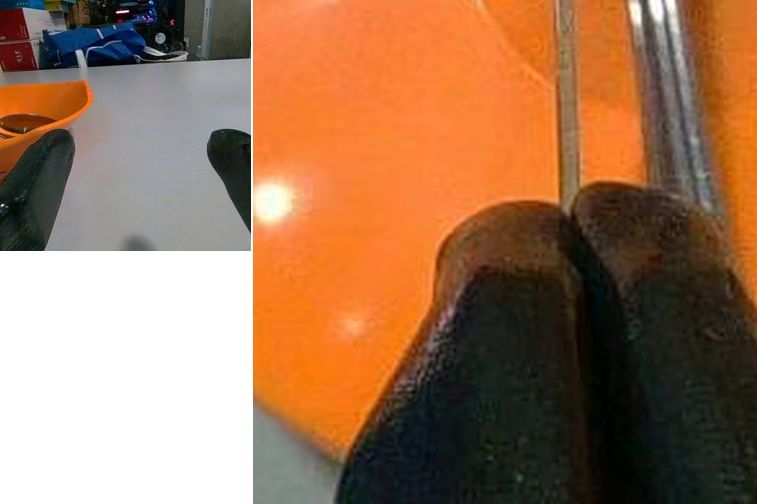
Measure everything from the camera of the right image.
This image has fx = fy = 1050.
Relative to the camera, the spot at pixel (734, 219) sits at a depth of 13.6 centimetres.
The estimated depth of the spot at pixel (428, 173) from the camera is 15.9 centimetres.
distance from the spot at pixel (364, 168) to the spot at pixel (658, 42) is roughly 4.8 centimetres
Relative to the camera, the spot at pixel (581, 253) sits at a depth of 8.8 centimetres.
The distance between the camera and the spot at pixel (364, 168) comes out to 16.0 centimetres.
